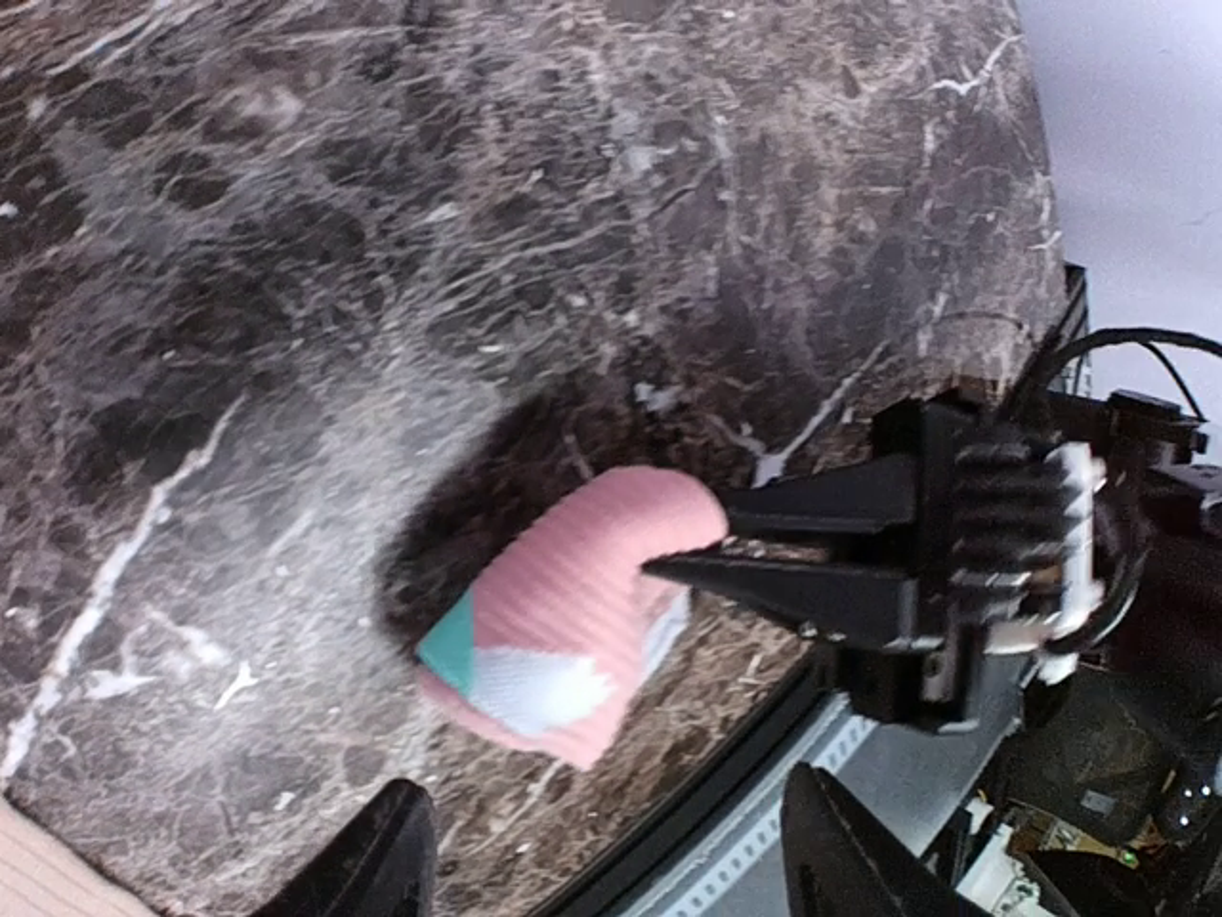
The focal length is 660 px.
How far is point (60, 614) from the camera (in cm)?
12.5
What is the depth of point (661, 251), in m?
0.208
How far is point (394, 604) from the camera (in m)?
0.181
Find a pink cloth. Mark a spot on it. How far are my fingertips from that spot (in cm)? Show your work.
Where the fingertips would meet: at (610, 808), depth ≈ 9.2 cm
Pink cloth: at (566, 591), depth ≈ 15.7 cm
Ahead = object depth - fingertip depth = 15.7 - 9.2 = 6.5 cm
Right of the fingertips ≈ -0.9 cm
Down from the fingertips ≈ -2.2 cm
Distance = √(ahead² + right² + down²) = √(6.5² + (-0.9)² + (-2.2)²) = 6.9 cm
